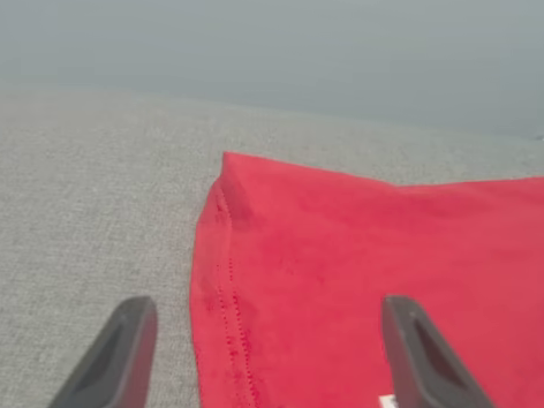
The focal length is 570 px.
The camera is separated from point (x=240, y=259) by 22.4cm.
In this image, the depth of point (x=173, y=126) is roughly 34.8cm.
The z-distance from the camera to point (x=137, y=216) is 25.9cm.
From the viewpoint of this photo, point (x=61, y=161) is 29.9cm away.
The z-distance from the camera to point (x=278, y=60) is 64.1cm.
